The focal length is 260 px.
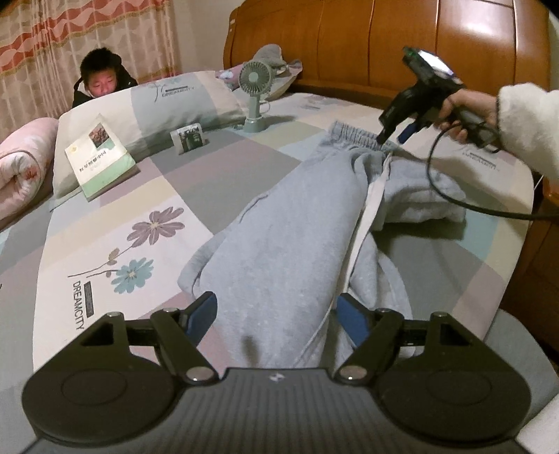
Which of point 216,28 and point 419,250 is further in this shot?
point 216,28

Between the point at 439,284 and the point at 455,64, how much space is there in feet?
2.21

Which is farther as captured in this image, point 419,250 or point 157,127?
point 157,127

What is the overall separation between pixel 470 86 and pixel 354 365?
811 millimetres

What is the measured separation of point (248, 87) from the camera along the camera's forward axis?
0.64 metres

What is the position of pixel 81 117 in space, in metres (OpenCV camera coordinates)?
(-0.625, -0.382, 0.596)

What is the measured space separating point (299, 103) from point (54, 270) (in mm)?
925

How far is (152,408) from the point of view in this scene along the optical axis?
0.144ft

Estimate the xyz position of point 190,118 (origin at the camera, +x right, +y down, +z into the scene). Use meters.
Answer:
(-0.257, -0.349, 0.691)

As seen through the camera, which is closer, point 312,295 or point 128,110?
point 312,295

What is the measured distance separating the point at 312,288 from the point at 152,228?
0.34 meters

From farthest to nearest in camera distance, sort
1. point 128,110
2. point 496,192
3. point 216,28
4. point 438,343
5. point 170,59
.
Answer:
point 170,59
point 216,28
point 128,110
point 496,192
point 438,343

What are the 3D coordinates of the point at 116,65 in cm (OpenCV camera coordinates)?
(-74.9, -79.9, 85.3)

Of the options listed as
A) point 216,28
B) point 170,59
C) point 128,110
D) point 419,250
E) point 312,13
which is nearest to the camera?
point 419,250

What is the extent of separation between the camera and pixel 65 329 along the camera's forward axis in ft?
0.84

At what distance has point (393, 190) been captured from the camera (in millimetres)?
289

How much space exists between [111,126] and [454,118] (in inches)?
32.66

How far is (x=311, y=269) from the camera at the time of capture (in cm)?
18.8

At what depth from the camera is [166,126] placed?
669 millimetres

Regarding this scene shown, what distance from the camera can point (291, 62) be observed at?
3.304 ft

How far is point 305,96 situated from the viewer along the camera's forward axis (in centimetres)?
97.1

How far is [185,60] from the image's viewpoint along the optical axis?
1950 mm

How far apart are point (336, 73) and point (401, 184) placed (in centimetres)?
81.8
